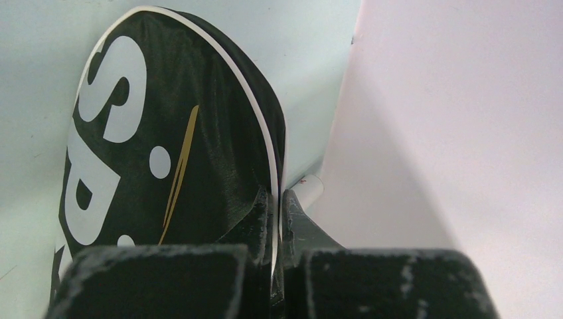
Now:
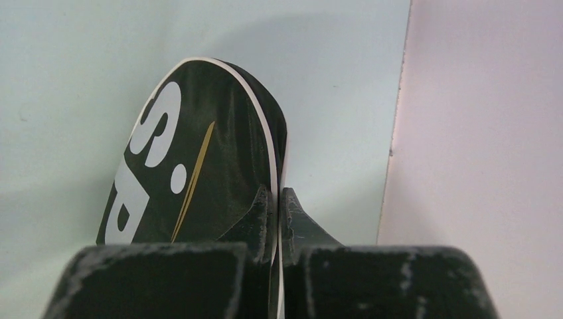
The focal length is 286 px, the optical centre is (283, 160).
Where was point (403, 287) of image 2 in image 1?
on the gripper
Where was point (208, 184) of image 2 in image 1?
moved
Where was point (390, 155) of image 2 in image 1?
[352, 43]
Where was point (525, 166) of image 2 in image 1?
[477, 47]
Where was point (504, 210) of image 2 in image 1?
[450, 91]
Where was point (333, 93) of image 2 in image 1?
out of view
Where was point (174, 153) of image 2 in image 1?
moved
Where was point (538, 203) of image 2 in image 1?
[480, 82]
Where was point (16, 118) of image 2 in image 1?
out of view
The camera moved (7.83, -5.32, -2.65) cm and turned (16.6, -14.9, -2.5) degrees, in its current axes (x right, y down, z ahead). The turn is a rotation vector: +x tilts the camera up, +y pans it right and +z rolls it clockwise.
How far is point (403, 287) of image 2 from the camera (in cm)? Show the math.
In image 1: it moves with the camera, so can't triangulate
Depth ≈ 3.1 cm
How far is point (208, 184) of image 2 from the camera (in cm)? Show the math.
In image 1: it moved, so can't triangulate
Depth ≈ 16.4 cm
